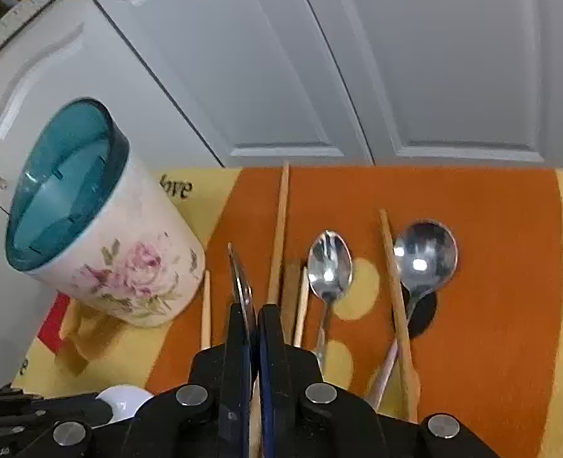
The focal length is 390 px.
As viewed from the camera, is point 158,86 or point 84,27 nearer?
point 84,27

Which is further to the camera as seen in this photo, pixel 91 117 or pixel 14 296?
pixel 14 296

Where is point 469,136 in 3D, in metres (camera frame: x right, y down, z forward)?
(0.366, -0.173, 0.681)

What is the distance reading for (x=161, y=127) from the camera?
0.899m

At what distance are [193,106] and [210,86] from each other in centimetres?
10.2

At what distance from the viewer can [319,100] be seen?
29.70 inches

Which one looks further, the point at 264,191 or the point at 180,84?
the point at 180,84

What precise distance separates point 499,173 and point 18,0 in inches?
44.39

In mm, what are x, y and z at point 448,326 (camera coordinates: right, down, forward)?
(93, 54, 200)

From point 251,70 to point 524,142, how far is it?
560mm

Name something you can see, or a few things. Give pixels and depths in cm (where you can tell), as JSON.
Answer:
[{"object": "holder", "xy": [107, 224], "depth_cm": 20.7}, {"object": "metal spoon", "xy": [240, 278]}]

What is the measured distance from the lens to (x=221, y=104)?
34.35 inches

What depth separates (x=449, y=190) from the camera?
0.812 ft

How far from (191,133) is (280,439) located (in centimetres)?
99.0

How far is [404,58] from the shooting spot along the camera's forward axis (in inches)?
23.34

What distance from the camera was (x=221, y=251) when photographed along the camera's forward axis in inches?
11.99

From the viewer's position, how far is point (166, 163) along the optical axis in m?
0.929

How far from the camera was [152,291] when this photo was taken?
0.254 m
